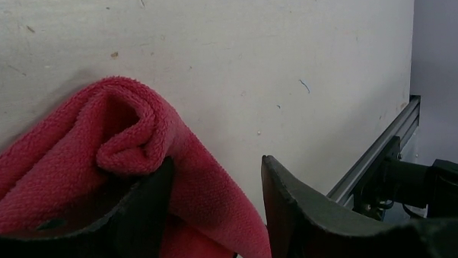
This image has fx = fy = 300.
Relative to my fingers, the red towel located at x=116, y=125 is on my left.
